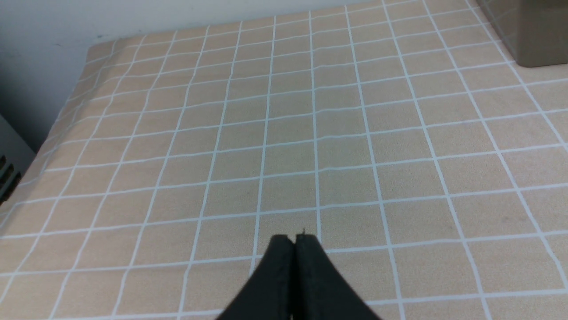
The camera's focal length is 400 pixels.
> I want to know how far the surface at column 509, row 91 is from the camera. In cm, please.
36.5
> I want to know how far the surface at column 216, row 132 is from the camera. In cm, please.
40.2
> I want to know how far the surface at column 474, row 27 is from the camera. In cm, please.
44.8
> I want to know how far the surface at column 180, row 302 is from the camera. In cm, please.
27.6
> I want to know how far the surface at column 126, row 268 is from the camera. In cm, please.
30.4
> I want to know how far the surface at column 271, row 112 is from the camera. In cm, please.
40.9
